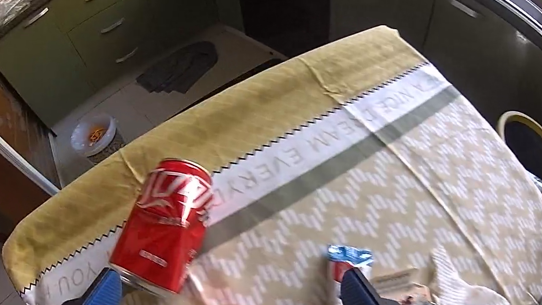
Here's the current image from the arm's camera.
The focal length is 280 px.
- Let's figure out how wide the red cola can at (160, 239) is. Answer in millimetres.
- about 65 mm
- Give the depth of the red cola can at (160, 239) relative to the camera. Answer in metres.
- about 0.198 m
